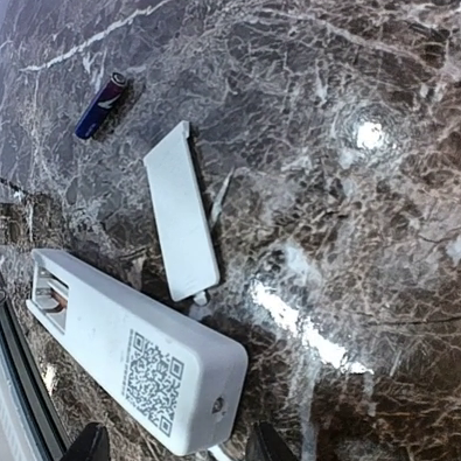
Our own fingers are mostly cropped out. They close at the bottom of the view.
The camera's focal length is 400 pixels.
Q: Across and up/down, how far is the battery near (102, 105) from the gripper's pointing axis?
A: Left 38 millimeters / up 65 millimeters.
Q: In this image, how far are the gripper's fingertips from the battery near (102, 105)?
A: 155 millimeters.
